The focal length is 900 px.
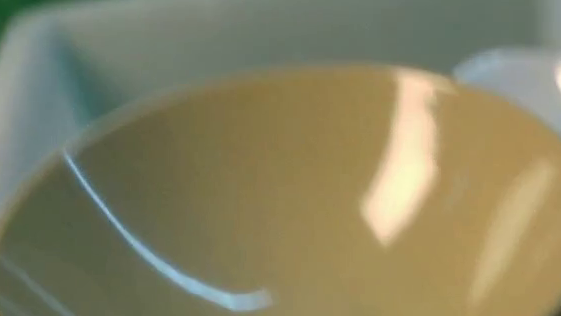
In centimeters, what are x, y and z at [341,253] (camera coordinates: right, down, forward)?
(2.8, 4.3, 40.6)

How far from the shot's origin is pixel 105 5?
0.67 m

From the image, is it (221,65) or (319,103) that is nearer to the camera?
(319,103)

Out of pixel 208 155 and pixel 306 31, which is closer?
pixel 208 155

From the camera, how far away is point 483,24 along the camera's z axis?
26.19 inches

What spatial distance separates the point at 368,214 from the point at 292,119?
0.185 ft

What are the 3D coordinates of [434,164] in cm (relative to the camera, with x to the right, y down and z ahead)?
(6.8, 0.3, 39.7)

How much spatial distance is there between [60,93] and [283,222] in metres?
0.29

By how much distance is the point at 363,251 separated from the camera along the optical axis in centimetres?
40.4

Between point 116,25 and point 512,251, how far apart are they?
0.40 meters

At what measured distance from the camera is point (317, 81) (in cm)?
42.2

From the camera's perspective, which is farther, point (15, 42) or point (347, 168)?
point (15, 42)

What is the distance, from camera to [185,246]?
0.40 meters

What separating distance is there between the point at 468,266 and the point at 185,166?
0.433 feet

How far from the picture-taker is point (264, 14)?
2.181 ft

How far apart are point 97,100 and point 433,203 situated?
0.37 m

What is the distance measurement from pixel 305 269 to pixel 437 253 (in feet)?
0.20

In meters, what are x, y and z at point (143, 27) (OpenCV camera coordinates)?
(-0.098, -0.093, 0.671)

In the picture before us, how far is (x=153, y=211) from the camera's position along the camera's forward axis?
1.287 ft

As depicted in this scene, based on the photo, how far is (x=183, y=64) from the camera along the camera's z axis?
68.1 cm

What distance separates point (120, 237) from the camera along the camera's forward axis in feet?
1.24
